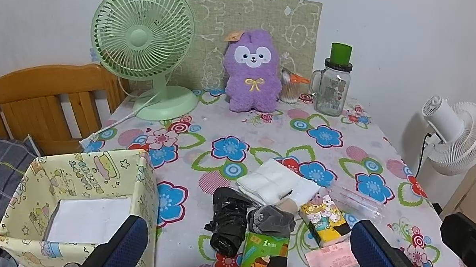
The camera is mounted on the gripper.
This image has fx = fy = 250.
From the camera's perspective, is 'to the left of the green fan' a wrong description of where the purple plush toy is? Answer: yes
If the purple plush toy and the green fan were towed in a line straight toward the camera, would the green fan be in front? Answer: yes
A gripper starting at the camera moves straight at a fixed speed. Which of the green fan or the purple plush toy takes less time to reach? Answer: the green fan
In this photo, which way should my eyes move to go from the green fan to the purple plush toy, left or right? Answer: right
